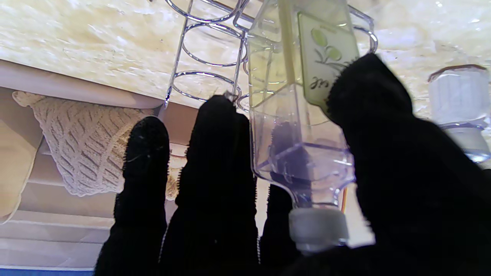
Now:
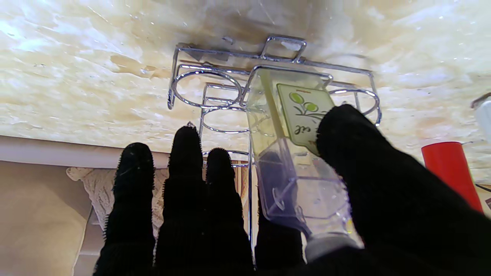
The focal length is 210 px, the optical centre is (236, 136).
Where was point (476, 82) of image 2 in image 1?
[438, 53]
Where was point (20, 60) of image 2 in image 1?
out of view
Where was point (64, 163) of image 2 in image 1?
[10, 85]
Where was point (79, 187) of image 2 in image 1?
[27, 113]
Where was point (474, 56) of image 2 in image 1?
[445, 20]
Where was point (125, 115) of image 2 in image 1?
[82, 34]
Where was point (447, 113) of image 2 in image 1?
[407, 83]
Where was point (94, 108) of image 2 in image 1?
[43, 18]
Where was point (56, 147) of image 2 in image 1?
[0, 65]
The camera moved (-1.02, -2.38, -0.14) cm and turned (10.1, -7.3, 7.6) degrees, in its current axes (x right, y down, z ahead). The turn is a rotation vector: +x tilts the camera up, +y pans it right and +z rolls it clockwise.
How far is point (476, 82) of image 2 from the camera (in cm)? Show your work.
Same point in image 1: (438, 53)
Lens distortion: too large to triangulate
Depth ≈ 18.3 cm
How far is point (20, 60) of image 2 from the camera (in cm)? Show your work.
Same point in image 1: out of view, so can't triangulate
Depth ≈ 19.1 cm
